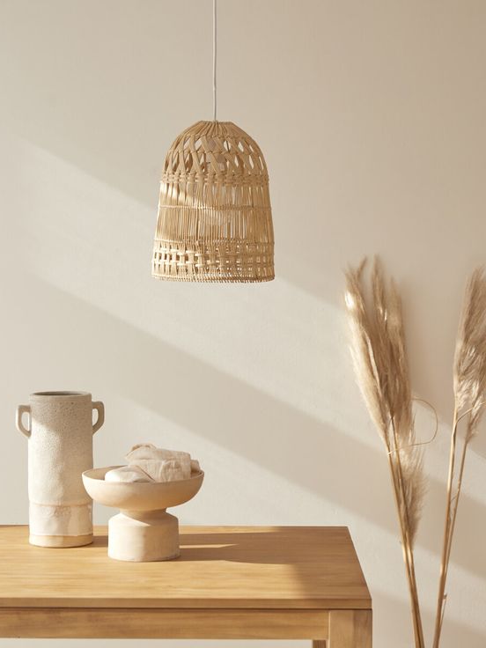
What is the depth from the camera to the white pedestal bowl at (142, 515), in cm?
237.9
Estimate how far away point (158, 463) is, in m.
2.387
